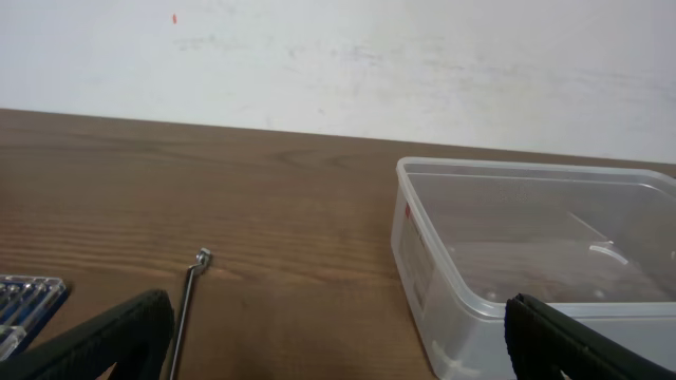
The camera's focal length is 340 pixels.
### How far does the hand need to go straight ahead to be even with the thin metal key located at (x=195, y=269) (cm)? Digits only.
18

### How much distance separates the camera from the container located at (x=555, y=232) (cm)? Digits only.
42

### Which way should I jog the tool to line it up with the thin metal key located at (x=195, y=269), left or right?
left

### Tell me whether the container located at (x=555, y=232) is left or right of the end effector.
right

